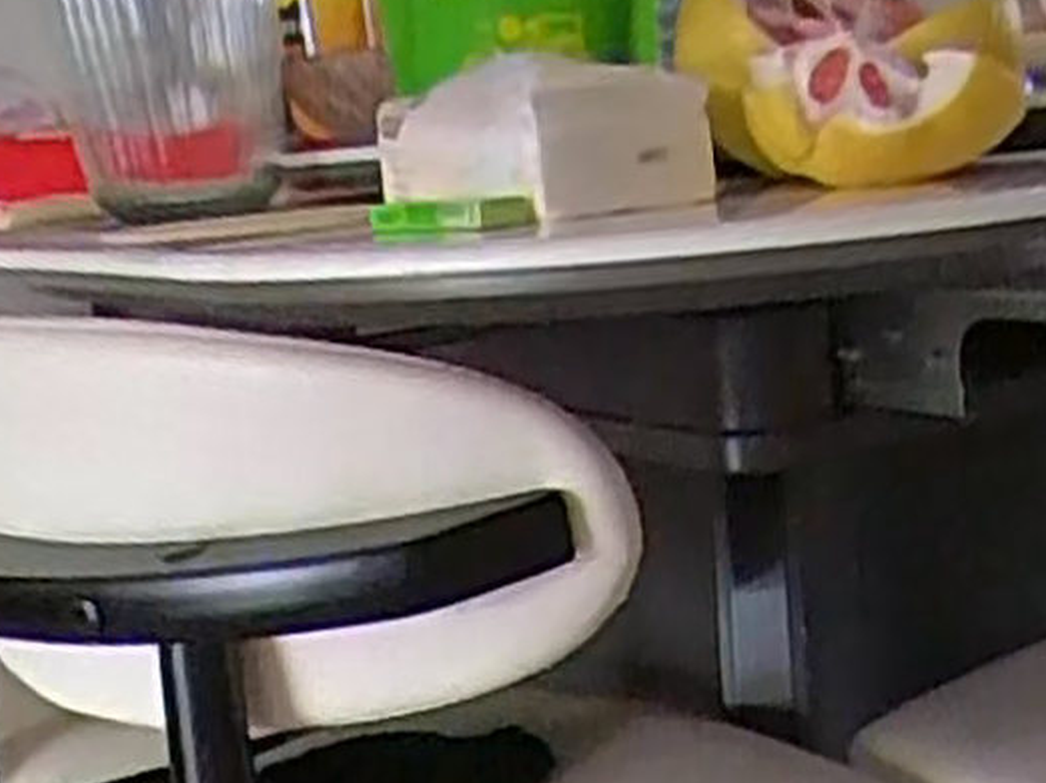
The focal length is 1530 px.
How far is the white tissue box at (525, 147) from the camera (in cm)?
62.8
